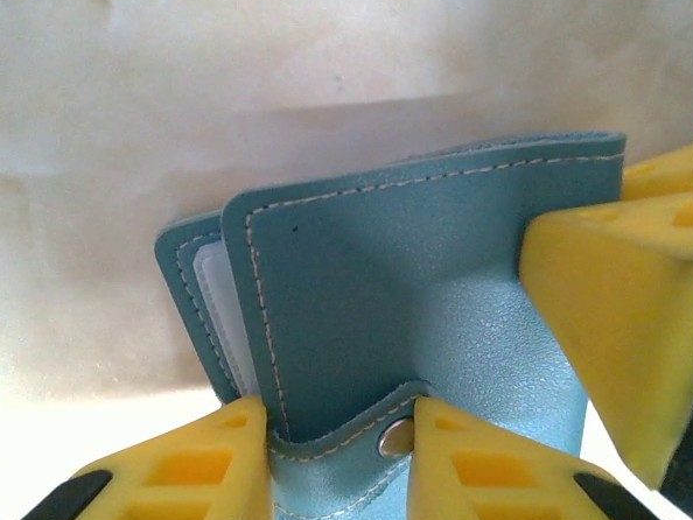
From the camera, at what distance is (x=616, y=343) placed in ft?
0.203

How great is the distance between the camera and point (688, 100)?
92mm

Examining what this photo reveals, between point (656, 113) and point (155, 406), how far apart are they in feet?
0.401

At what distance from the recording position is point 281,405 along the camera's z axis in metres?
0.084

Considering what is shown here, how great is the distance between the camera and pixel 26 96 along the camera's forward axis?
0.235 feet

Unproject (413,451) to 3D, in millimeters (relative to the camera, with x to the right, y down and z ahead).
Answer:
(12, 33, 80)

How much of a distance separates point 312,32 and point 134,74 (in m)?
0.030

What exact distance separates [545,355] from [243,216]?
6.7cm

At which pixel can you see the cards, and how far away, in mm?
(219,311), 83 mm

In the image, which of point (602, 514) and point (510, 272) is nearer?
point (602, 514)

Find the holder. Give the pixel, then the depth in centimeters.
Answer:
[415,276], 8.1 centimeters

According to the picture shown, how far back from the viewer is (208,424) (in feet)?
0.260

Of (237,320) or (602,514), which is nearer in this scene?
(602,514)

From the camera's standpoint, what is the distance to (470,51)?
81mm

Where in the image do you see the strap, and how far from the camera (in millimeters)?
(328, 469), 84 millimeters

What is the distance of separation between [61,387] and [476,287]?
88 mm

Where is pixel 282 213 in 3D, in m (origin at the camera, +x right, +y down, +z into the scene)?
(-0.010, -0.007, 0.071)

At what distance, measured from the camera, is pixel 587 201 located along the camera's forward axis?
81 mm

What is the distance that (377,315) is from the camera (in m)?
0.082
